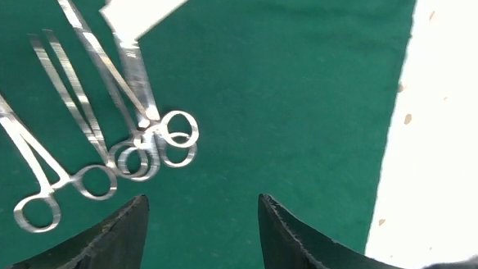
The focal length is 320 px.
Which way across the photo must the green cloth at (282,57) be dragged so that it reaches the white strip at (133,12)? Answer right or left.
=> left
Ignoring left and right, is the green cloth at (282,57) up or down from the white strip in the picture?
=> down
